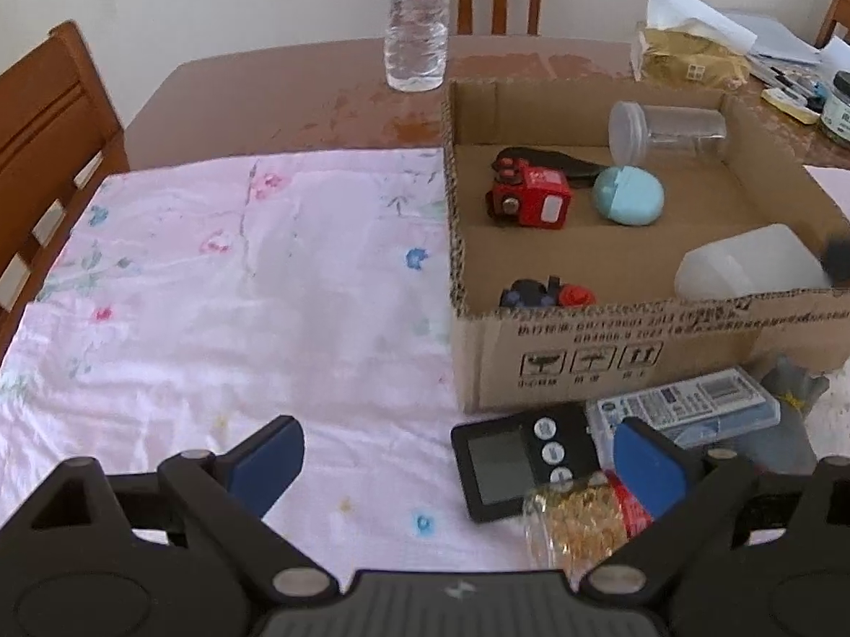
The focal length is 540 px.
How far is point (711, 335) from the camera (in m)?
0.24
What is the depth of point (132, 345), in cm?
28.7
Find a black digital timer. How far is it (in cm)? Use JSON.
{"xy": [511, 454], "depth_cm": 24.7}
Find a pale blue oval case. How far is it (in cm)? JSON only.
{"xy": [628, 194], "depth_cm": 34.7}
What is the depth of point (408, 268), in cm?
34.0
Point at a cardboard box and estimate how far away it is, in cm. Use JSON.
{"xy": [639, 337], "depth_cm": 23.1}
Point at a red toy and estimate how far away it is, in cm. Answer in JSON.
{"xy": [527, 194], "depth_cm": 32.8}
